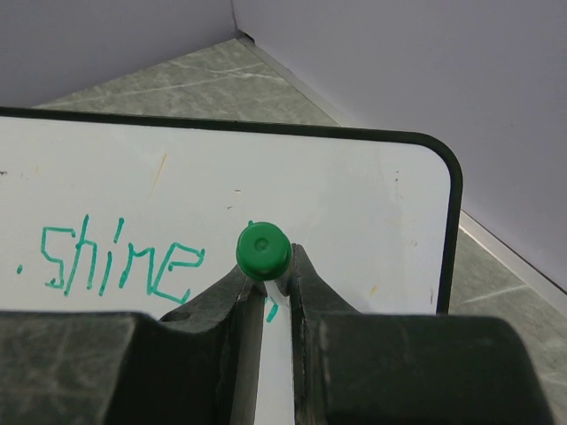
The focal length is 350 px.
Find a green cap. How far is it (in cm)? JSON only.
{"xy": [262, 247], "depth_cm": 9.5}
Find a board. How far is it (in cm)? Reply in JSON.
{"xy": [158, 195], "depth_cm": 19.5}
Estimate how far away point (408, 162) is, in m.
0.17
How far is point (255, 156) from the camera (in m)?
0.19
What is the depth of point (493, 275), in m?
0.34
